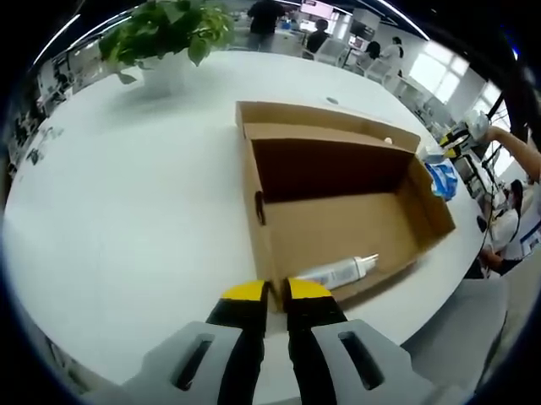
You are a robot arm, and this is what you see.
What is the distance between the surface at column 308, row 66 and the surface at column 269, row 163, measured point to point? Report lengths in metres. Leave out the unit.
0.788
What's the distance from my viewpoint to the surface at column 269, row 163? Report lengths in metres. Leave out the unit.
0.196
Estimate the distance that separates the surface at column 312, row 222 and the surface at column 396, row 315. Report lengths in metres. Leave out the unit.
0.198
What depth would a depth sensor at the camera report for the surface at column 312, row 222? Report lengths in metres. Leave out the unit.
0.231
